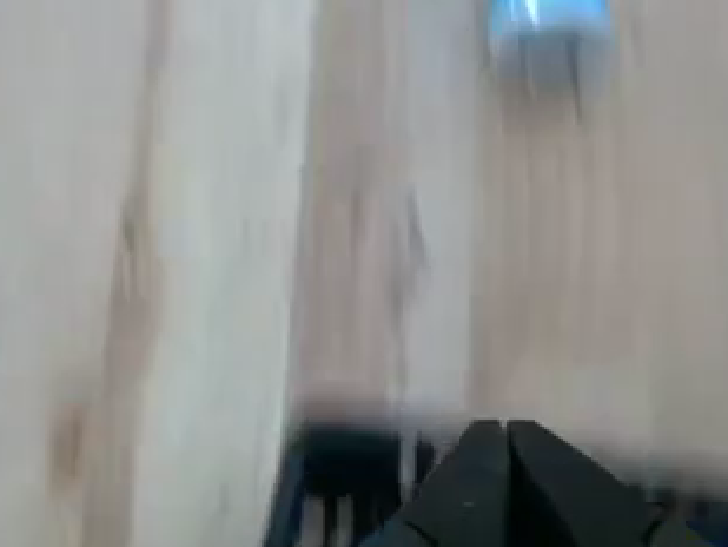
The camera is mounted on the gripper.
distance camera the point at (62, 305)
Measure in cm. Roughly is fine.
Approximately 20 cm
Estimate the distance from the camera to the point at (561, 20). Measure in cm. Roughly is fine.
Approximately 19 cm
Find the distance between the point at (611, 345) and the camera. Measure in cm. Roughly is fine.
Approximately 19 cm
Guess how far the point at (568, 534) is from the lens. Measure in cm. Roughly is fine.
Approximately 7 cm
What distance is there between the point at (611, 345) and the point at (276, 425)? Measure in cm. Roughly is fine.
Approximately 9 cm
